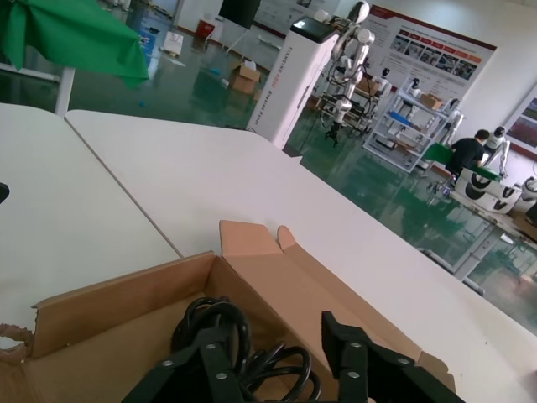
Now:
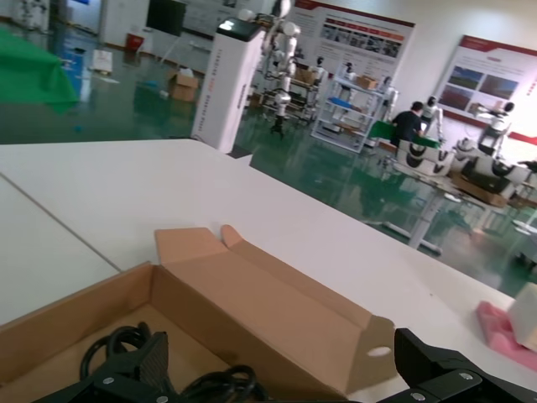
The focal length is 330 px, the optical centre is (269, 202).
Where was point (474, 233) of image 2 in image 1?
[522, 280]
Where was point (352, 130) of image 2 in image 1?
[407, 148]
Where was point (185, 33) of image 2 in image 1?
[255, 26]
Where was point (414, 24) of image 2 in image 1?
[495, 47]
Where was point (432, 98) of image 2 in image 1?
[501, 129]
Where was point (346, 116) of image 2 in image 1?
[403, 133]
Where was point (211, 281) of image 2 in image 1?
[268, 283]
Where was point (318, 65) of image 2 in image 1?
[383, 76]
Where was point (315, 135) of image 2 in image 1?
[366, 147]
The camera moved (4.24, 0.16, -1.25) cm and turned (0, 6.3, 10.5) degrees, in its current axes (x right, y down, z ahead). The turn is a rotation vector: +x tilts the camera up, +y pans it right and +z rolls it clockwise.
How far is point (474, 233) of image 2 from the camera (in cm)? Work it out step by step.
In image 1: (522, 280)
Lens distortion: small
With the camera's turn undone = (522, 280) rotated by (0, -6.3, -10.5) degrees = (478, 233)
Parallax in x = 478 − 474 = 4 px, too small to triangulate
Estimated depth ≈ 386.2 cm
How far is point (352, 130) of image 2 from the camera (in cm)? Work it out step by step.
In image 1: (407, 148)
Lens distortion: small
With the camera's turn undone = (407, 148) rotated by (0, -6.3, -10.5) degrees = (355, 130)
Parallax in x = 355 − 352 = 3 px, too small to triangulate
Estimated depth ≈ 600.7 cm
